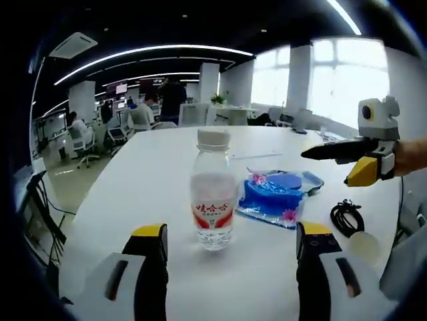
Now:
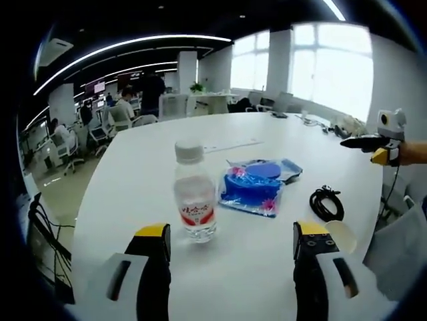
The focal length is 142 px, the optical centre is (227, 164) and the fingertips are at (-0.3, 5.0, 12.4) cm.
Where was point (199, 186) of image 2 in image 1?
[219, 182]
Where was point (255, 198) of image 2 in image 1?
[275, 207]
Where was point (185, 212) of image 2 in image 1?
[199, 211]
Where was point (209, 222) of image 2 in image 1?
[225, 226]
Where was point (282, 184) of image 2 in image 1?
[304, 194]
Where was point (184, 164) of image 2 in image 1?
[206, 151]
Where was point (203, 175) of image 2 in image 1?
[224, 170]
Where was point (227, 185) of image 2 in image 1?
[247, 192]
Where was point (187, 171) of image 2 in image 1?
[207, 165]
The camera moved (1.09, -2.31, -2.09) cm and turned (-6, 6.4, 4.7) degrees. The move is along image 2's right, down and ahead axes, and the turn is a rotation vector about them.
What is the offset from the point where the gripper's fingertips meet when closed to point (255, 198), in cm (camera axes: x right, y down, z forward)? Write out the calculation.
Same point in image 1: (275, 207)
Lens distortion: too large to triangulate
Depth by eye ≈ 30.3 cm
Right of the camera = (x − centre x) × depth ÷ focal length = (255 − 227) × 30.3 ÷ 142 = 6.0 cm
Down from the camera = (y − centre y) × depth ÷ focal length = (198 − 164) × 30.3 ÷ 142 = 7.3 cm
From the fingertips = (right, down, depth) − fingertips = (6.0, 7.3, 30.3) − (-0.3, 5.0, 12.4) = (6.3, 2.3, 17.9) cm
Between the fingers? no
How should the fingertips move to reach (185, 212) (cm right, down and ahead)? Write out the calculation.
Same point in image 1: (199, 211)
Lens distortion: too large to triangulate
Depth by eye ≈ 16.9 cm
Right of the camera ≈ -5.5 cm
Down from the camera ≈ 6.2 cm
From the fingertips = (right, down, depth) − fingertips = (-5.5, 6.2, 16.9) − (-0.3, 5.0, 12.4) = (-5.2, 1.2, 4.5) cm
Between the fingers? no
